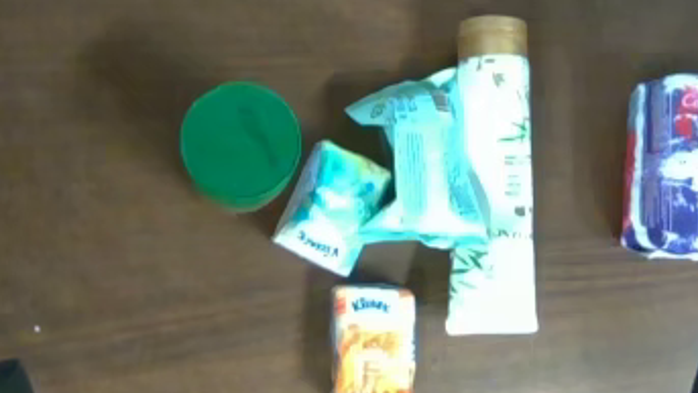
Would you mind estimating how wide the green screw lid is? 0.063 metres
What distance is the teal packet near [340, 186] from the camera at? 0.419 metres
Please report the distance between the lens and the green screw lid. 0.362 metres
